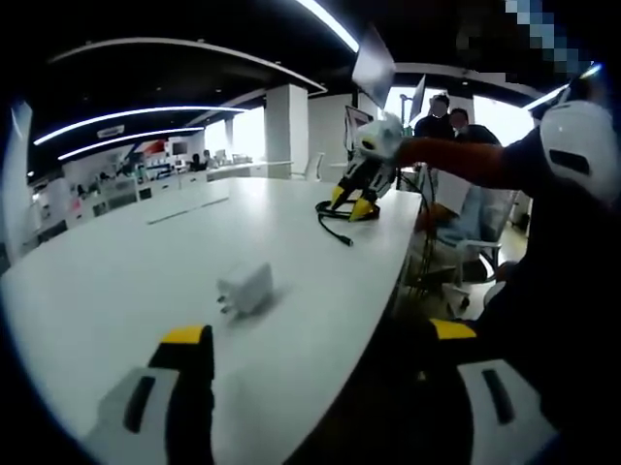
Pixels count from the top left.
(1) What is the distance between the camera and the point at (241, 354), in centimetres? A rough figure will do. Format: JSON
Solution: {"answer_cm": 14}
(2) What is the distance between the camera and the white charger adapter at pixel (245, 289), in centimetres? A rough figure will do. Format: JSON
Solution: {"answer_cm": 17}
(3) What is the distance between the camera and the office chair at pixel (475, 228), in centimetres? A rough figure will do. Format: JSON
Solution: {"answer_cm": 81}
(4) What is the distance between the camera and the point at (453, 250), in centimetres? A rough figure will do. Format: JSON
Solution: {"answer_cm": 78}
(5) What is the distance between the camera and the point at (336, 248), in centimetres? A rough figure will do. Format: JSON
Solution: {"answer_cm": 31}
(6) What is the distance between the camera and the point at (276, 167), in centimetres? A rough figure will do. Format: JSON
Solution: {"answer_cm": 389}
